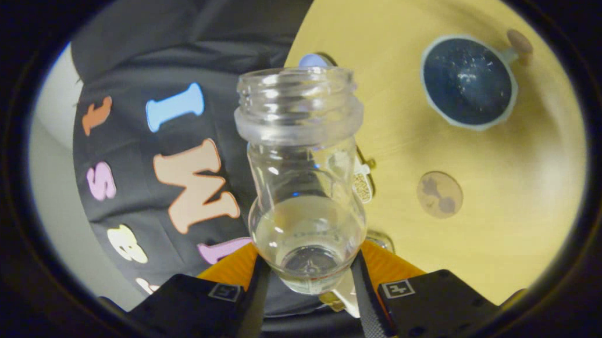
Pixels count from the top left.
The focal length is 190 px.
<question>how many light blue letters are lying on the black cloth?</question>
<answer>there is one light blue letter on the black cloth.</answer>
<question>Depth of the small round cork coaster at (440, 194) from the viewer?</question>
<answer>22.8 centimetres</answer>
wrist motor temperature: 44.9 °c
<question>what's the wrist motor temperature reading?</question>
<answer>it's 44.9 °c</answer>
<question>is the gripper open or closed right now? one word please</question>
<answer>open</answer>
<question>Which one is more in the foreground, point (168, 104) or point (417, 86)?</question>
<answer>point (417, 86)</answer>
<question>How distant is point (417, 86) from point (394, 265)?</question>
<answer>25.8 centimetres</answer>
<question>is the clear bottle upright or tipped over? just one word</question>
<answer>upright</answer>
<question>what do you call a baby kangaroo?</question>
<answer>a joey</answer>
